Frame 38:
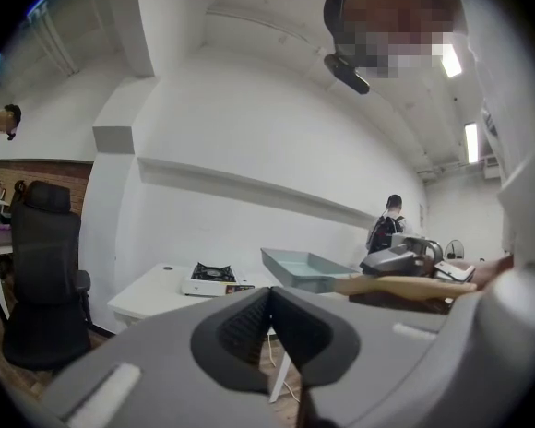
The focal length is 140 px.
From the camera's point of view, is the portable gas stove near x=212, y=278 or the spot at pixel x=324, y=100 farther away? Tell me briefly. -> It's the spot at pixel x=324, y=100.
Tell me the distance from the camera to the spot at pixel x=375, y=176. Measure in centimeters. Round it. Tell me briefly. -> 146 cm from the camera.
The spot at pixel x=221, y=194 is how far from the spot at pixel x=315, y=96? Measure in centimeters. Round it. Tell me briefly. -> roughly 149 cm
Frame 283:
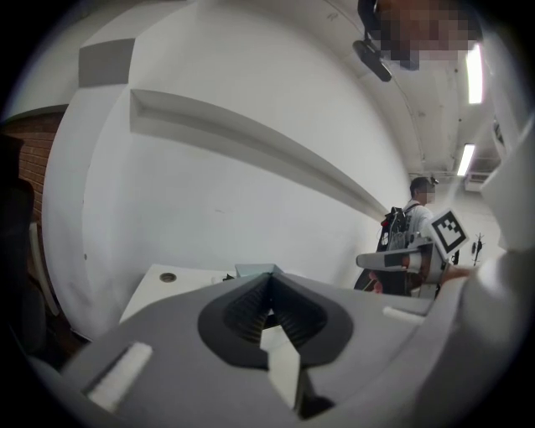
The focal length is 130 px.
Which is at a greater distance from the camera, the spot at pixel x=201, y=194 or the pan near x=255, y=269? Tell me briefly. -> The spot at pixel x=201, y=194, it's more distant.
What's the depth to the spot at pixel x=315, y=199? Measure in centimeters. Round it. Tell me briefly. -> I'd estimate 86 cm.
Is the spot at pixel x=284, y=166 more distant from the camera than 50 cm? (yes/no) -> Yes.
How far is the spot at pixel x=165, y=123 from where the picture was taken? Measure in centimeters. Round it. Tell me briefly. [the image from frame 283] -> Estimated at 43 cm.
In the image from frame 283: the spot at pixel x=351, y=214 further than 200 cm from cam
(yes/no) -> No.
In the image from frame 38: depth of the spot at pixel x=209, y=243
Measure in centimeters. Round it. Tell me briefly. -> Approximately 97 cm.
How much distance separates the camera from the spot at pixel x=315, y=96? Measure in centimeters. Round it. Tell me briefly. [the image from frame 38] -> The depth is 126 cm.
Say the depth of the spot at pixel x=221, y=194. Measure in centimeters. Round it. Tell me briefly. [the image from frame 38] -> Maybe 102 cm.
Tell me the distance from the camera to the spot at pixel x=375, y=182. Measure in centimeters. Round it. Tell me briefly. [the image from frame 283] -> The camera is 102 cm from the spot at pixel x=375, y=182.
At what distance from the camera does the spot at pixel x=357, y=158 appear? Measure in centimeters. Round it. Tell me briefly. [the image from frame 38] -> I'd estimate 137 cm.
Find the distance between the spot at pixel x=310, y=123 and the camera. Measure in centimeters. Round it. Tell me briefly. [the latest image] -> 60 cm.
